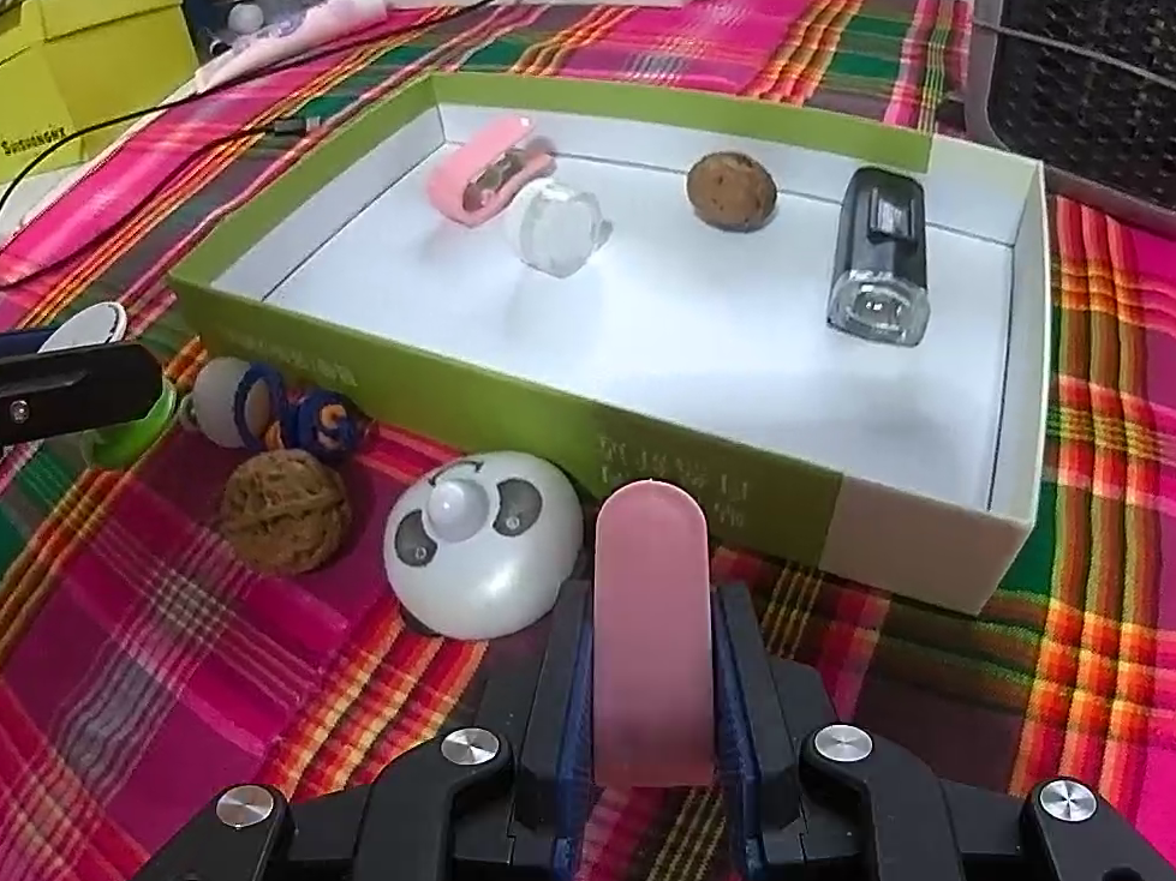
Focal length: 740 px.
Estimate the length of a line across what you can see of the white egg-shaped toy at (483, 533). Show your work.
Physical size ≈ 3.9 cm
Edges: (483, 454), (483, 640)
Size in the image = 640 - 454 = 186 px
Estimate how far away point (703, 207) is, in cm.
23.2
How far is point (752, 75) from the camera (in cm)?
33.1
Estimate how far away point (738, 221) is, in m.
0.229
